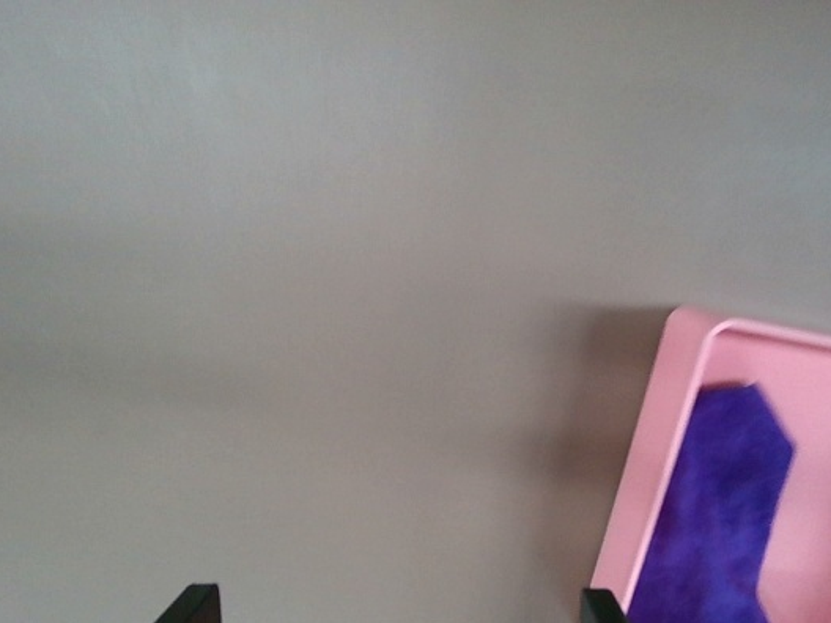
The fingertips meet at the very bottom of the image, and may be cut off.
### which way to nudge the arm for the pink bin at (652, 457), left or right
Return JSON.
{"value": "right"}

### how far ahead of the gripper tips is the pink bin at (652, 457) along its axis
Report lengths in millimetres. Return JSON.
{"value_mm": 240}

